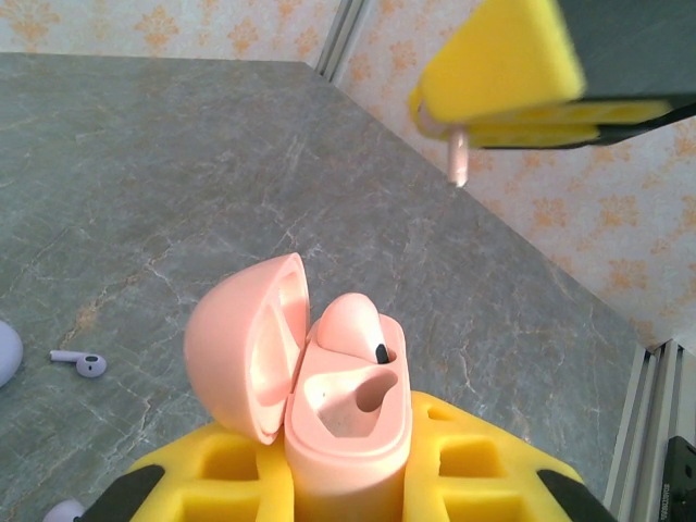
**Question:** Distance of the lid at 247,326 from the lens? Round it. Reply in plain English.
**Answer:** Roughly 0.06 meters.

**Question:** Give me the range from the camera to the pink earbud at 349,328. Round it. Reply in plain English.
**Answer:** Maybe 0.08 meters.

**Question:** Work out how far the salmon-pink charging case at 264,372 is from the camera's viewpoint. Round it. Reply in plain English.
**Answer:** About 0.07 meters.

